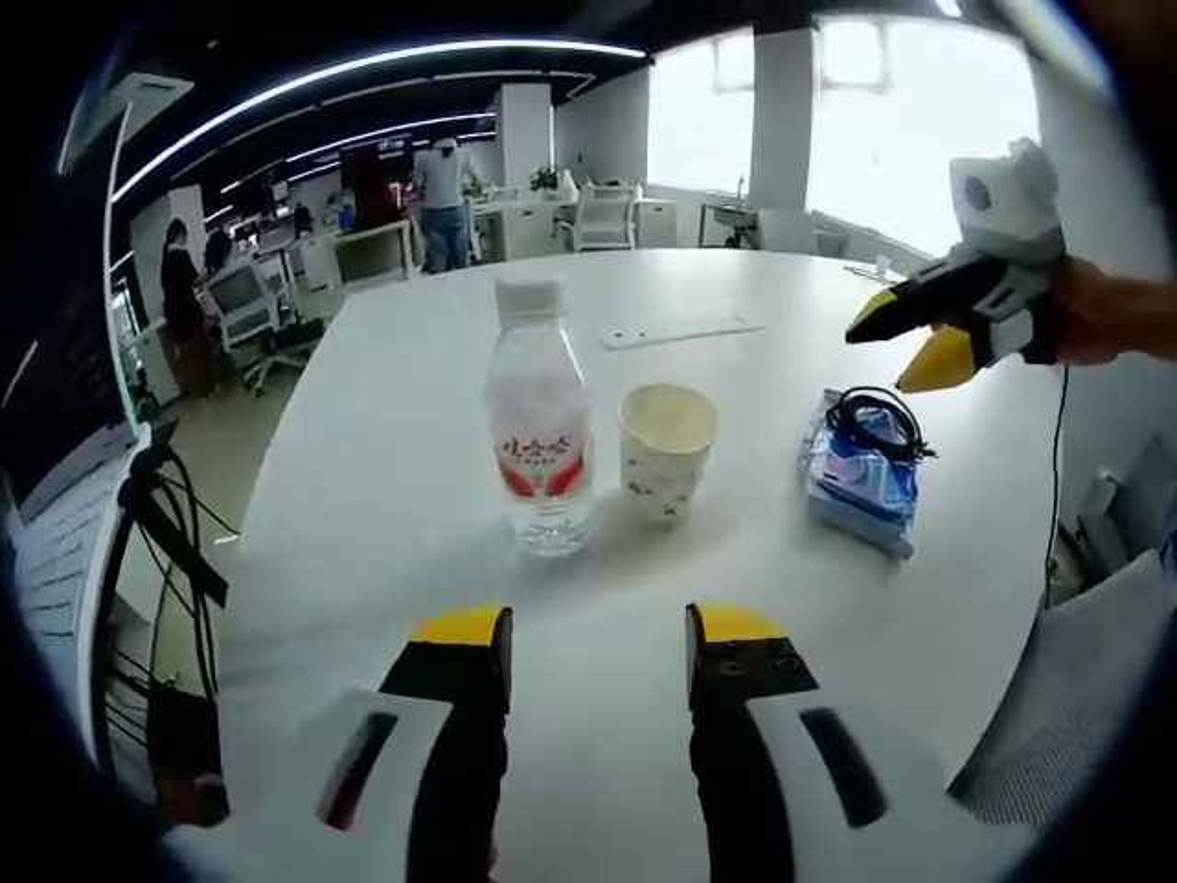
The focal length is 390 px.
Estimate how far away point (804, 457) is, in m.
0.31
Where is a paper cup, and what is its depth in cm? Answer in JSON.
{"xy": [668, 422], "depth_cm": 27.0}
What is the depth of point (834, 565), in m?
0.23
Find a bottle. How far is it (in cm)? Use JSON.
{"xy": [537, 394], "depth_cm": 17.1}
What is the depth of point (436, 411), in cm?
37.9
